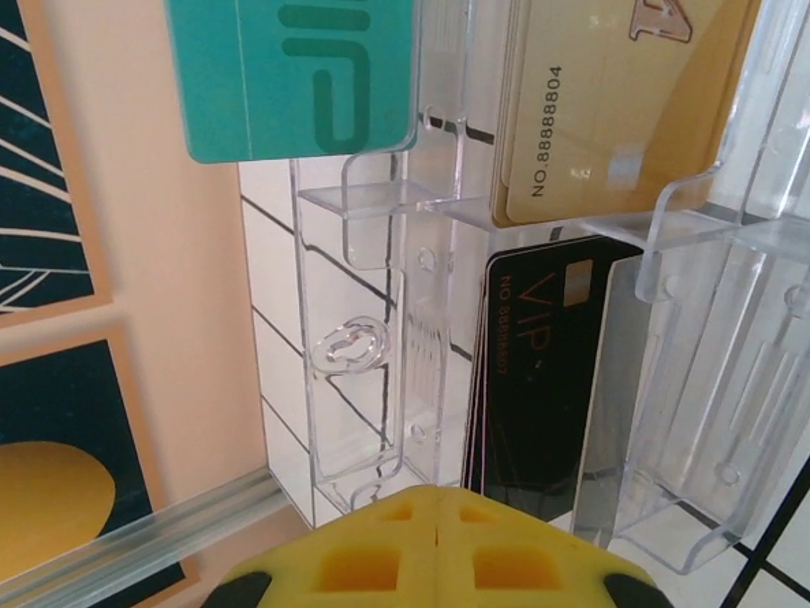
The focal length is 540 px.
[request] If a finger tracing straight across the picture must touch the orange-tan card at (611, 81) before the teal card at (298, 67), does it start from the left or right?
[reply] right
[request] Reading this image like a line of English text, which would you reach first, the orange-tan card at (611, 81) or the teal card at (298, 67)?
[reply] the teal card
